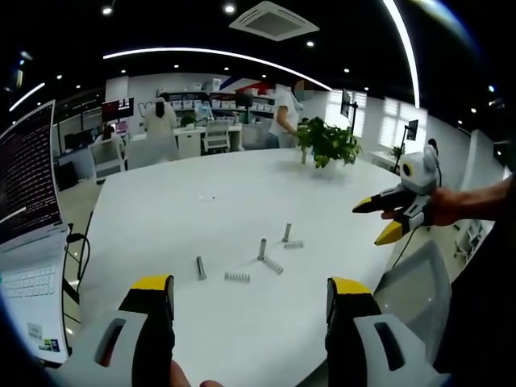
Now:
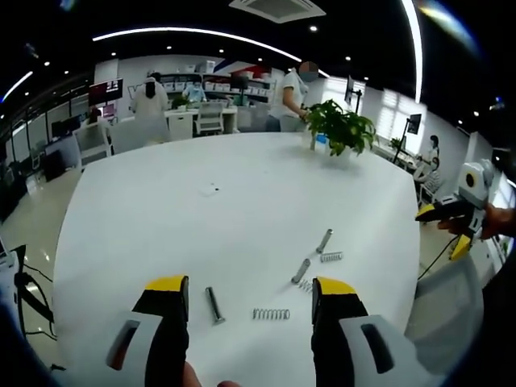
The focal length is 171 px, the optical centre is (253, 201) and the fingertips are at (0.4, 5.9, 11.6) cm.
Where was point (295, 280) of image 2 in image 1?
[260, 258]
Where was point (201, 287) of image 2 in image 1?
[193, 258]
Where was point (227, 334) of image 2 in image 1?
[206, 287]
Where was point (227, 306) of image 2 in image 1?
[209, 270]
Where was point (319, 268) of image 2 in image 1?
[283, 252]
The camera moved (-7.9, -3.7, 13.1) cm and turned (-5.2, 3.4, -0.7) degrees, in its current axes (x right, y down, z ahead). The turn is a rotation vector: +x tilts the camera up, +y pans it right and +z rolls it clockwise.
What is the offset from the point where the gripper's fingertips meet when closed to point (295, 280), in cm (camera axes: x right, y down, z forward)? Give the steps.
In image 1: (260, 258)
Lens distortion: too large to triangulate
Estimated depth ≈ 25.6 cm
Right of the camera ≈ 6.9 cm
Down from the camera ≈ 13.2 cm
From the fingertips = (right, down, depth) - fingertips = (6.9, 13.2, 25.6) - (0.4, 5.9, 11.6) = (6.5, 7.3, 14.0) cm
Between the fingers? no
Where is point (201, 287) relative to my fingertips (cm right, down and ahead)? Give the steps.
In image 1: (193, 258)
Lens distortion: too large to triangulate
Estimated depth ≈ 23.3 cm
Right of the camera ≈ -8.1 cm
Down from the camera ≈ 13.4 cm
From the fingertips = (right, down, depth) - fingertips = (-8.1, 13.4, 23.3) - (0.4, 5.9, 11.6) = (-8.5, 7.5, 11.7) cm
Between the fingers? no
